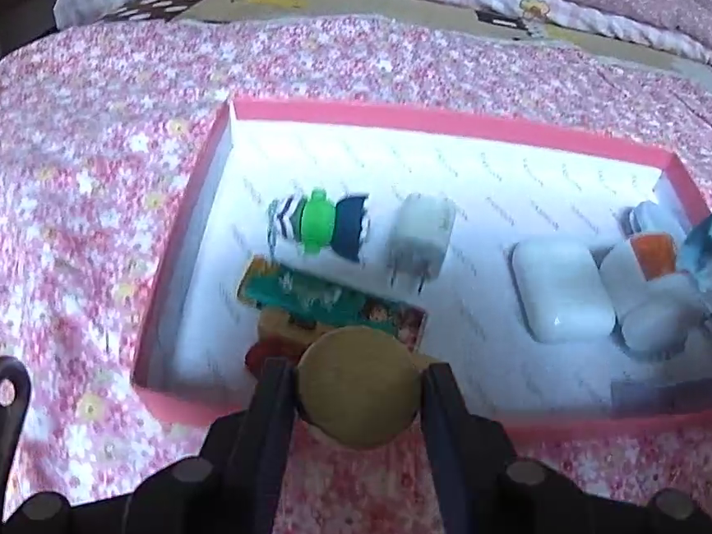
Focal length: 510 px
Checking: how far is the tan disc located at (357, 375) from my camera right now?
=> The estimated depth of the tan disc located at (357, 375) from the camera is 11.5 cm.
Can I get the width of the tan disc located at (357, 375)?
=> A gripper closing on the tan disc located at (357, 375) needs an opening of about 2.8 cm.
